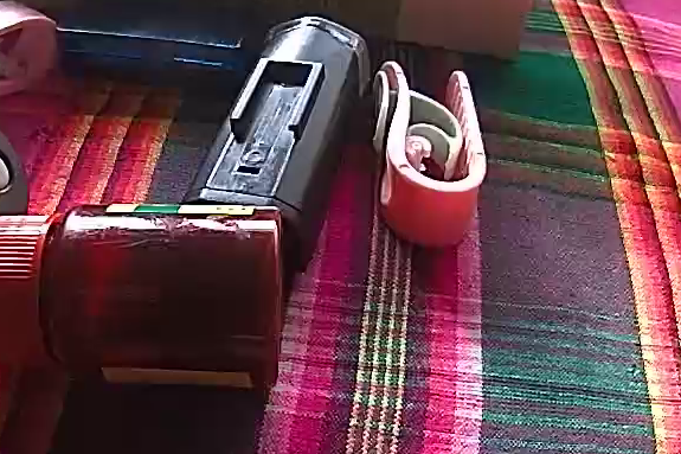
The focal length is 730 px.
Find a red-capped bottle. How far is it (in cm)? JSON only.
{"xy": [126, 291], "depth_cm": 11.6}
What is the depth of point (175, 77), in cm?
19.1
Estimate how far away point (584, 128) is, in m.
0.184
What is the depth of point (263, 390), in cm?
13.4
